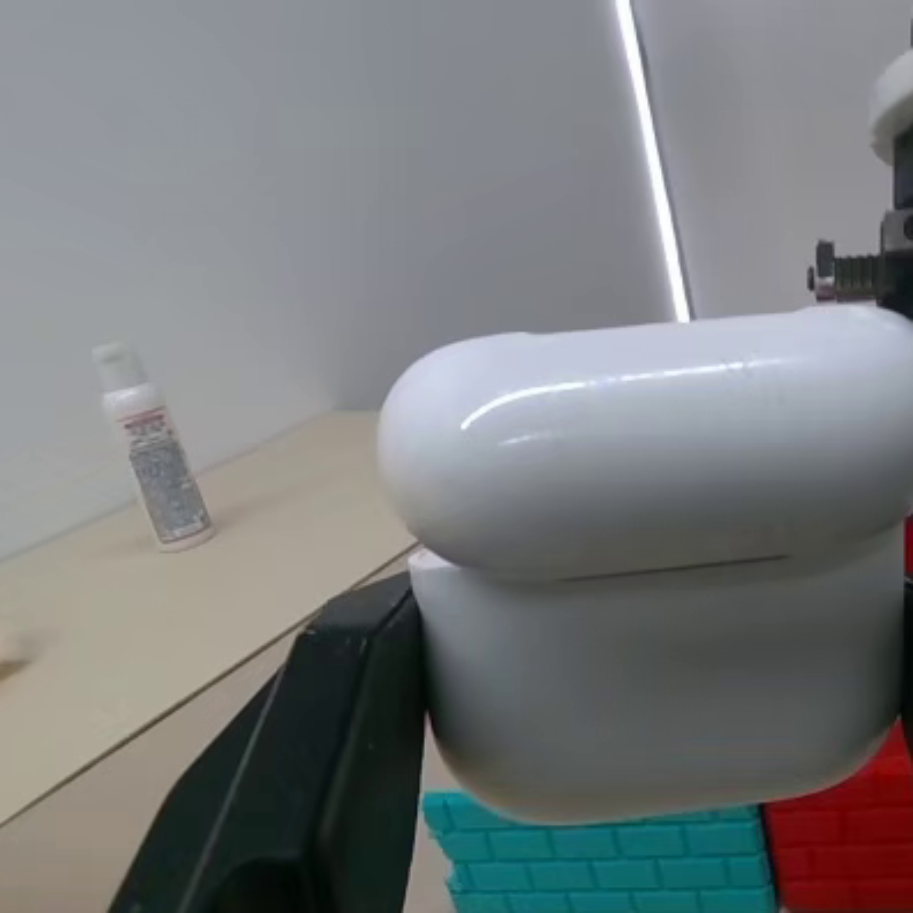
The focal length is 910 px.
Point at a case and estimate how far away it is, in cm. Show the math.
Position in the image: (665, 579)
Edge pixels: (413, 590), (900, 546)
Size in pixels = sqrt((900 - 413)^2 + (590 - 546)^2) = 489 px
Physical size ≈ 4.7 cm
Distance = focal length * physical size / size in pixels = 910 * 4.7 / 489 = 8.7 cm
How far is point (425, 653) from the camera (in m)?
0.09
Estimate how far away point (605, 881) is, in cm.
19.2
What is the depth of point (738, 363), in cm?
7.8
